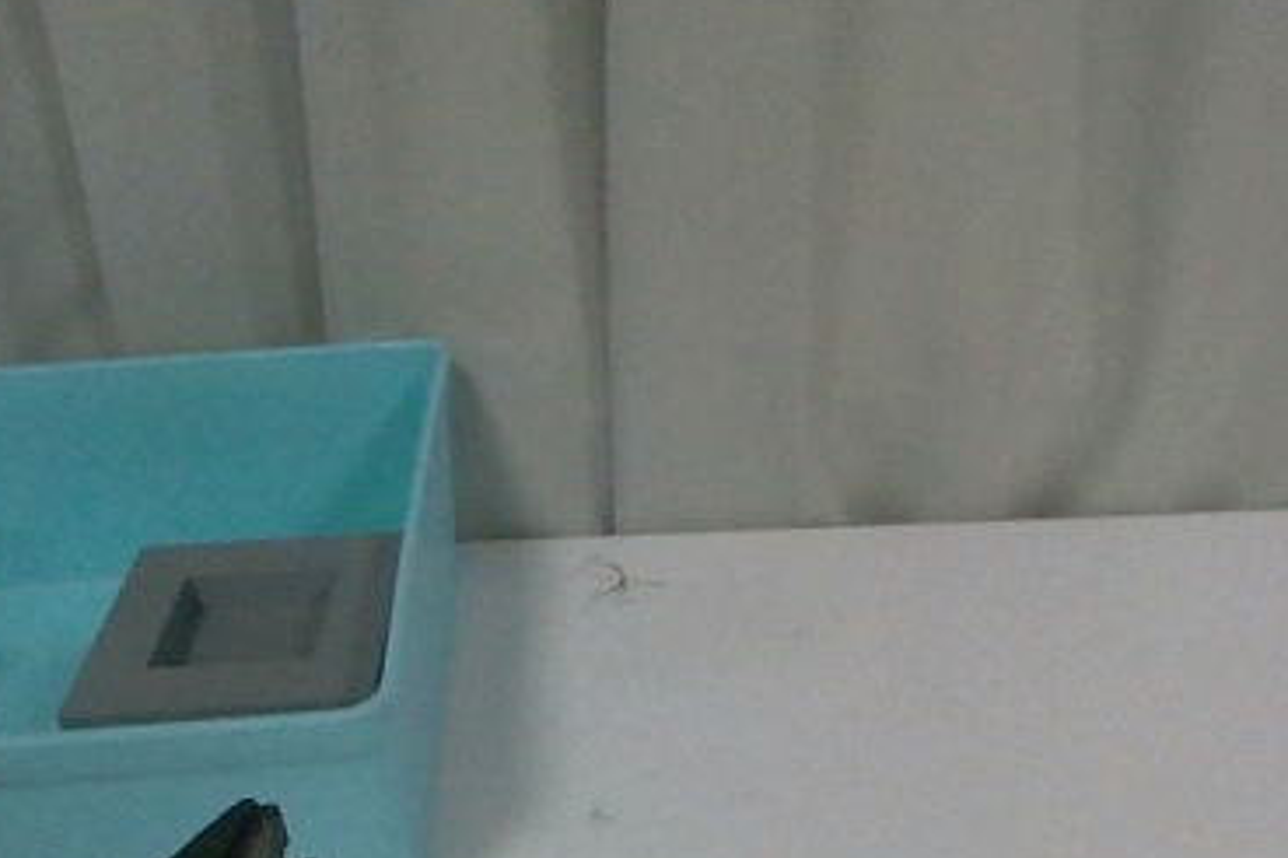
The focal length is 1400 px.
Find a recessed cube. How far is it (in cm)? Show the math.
Pixel: (215, 625)
Opposite edges: (100, 638), (390, 616)
Size in pixels = √((390 - 100)² + (638 - 616)²) = 291 px
Physical size ≈ 8.8 cm
Distance = focal length · physical size / size in pixels = 1400 · 8.8 / 291 = 42.3 cm
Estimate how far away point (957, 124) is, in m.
0.52
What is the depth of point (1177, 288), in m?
0.56
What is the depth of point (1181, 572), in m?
0.59
